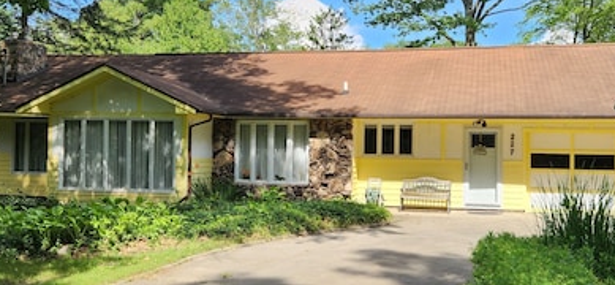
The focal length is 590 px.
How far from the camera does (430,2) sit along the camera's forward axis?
28.2 meters

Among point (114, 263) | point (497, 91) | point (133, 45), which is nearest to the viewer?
point (114, 263)

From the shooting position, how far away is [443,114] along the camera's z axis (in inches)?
601

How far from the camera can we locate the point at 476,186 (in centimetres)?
1619

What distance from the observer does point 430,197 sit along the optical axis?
15949 mm

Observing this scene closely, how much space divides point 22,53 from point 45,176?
5233mm

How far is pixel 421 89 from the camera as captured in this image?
17357mm

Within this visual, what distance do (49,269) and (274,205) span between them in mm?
5342

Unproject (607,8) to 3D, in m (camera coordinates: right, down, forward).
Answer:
(12.37, -5.50, 23.38)

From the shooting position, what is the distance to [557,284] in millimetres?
4549

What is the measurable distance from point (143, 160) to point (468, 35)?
19121 mm

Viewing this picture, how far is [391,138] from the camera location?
659 inches

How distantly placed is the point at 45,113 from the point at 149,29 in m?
18.6

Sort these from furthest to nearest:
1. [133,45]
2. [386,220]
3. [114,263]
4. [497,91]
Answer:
[133,45] → [497,91] → [386,220] → [114,263]

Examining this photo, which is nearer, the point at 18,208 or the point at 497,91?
the point at 18,208

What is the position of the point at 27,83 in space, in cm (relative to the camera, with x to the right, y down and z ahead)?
(-914, -195, 1991)

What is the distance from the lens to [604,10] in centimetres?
2350

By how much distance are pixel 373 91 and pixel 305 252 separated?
8569 millimetres

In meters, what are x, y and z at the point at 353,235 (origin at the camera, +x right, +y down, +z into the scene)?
(0.94, 1.87, 11.84)

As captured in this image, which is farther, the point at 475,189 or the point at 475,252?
the point at 475,189

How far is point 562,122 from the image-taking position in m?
15.3

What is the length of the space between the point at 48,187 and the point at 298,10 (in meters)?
26.5

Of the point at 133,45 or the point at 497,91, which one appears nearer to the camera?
the point at 497,91
